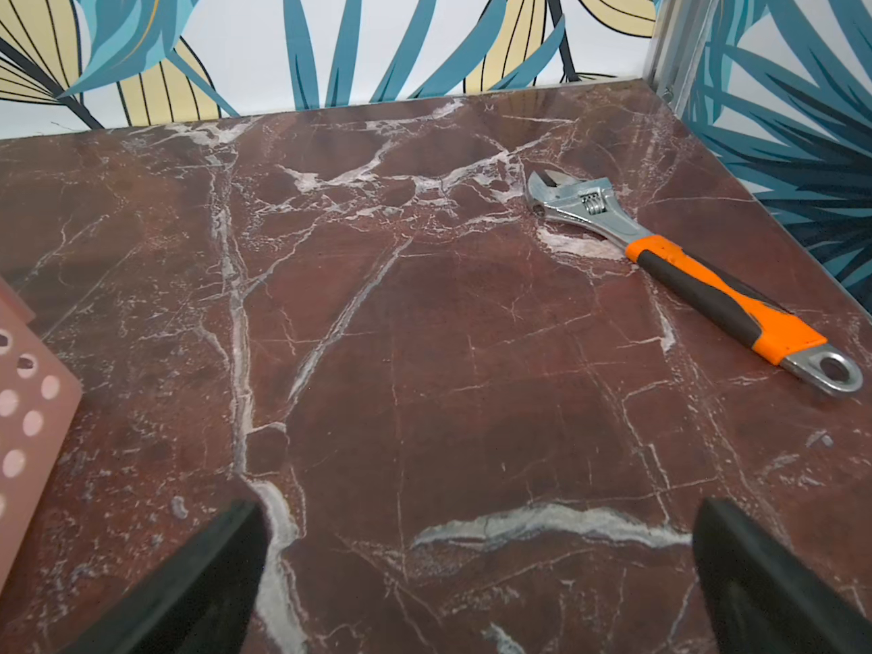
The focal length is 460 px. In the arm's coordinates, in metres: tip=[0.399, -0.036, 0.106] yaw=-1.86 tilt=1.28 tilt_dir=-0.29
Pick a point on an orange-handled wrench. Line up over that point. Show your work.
Orange-handled wrench: at (683, 262)
Where the gripper would land: (476, 627)
Offset right in the picture ≈ 0.114 m
Offset up in the picture ≈ 0.154 m
Picture right, in the arm's axes = (cos(yaw), sin(yaw)) = (cos(-1.86), sin(-1.86)) = (-0.285, -0.958)
Picture up, in the arm's axes = (-sin(yaw), cos(yaw)) = (0.958, -0.285)
Move = offset right × picture right + offset up × picture up = 0.114 × (-0.285, -0.958) + 0.154 × (0.958, -0.285) = (0.115, -0.153) m
Target = tip + move = (0.399, -0.036) + (0.115, -0.153) = (0.514, -0.189) m
Distance to move = √(0.115² + (-0.153)²) = 0.191 m
Lined up already (within 0.02 m)? 0.191 ≥ 0.02, so no
